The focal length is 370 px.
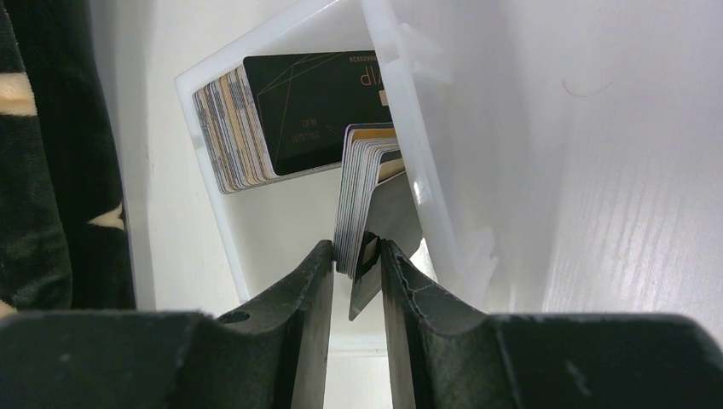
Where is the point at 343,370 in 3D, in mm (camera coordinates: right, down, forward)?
(-12, 122, 273)

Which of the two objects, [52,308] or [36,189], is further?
[52,308]

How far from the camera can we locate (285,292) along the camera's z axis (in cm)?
9.1

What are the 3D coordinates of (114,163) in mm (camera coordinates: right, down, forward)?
(-234, -41, 349)

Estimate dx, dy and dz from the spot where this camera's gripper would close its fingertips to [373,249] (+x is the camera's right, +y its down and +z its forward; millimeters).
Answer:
(7, 0, -3)

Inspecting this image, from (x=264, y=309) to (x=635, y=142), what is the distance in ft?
0.580

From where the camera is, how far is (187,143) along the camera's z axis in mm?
305

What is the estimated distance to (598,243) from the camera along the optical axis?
0.180 m

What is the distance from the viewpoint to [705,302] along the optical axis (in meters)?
0.165

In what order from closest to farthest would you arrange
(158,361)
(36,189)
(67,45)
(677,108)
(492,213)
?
(158,361) → (677,108) → (492,213) → (36,189) → (67,45)

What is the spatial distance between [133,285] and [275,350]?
40.3cm

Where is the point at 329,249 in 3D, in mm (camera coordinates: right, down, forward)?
(-11, 16, 133)

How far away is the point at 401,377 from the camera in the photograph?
8.3 centimetres

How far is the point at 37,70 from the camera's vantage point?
279mm

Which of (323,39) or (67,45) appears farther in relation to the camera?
(67,45)

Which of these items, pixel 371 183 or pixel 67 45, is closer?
pixel 371 183

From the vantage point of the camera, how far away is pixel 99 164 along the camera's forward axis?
336mm

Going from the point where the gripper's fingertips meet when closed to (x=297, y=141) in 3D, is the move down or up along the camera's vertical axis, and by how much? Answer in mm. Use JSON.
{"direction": "up", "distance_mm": 45}

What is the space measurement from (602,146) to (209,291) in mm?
313

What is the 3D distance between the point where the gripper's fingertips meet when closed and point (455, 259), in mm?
40

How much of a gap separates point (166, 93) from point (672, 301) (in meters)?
0.363

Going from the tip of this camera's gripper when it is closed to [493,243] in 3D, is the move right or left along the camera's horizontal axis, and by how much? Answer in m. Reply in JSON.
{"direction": "right", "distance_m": 0.076}

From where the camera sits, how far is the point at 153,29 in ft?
0.981

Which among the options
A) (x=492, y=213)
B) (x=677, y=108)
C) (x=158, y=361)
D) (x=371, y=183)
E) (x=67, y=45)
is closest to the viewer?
(x=158, y=361)

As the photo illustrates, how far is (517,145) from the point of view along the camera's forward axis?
18.9cm

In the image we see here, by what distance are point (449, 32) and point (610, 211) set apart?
0.395 ft

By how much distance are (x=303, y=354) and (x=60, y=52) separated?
0.364 m
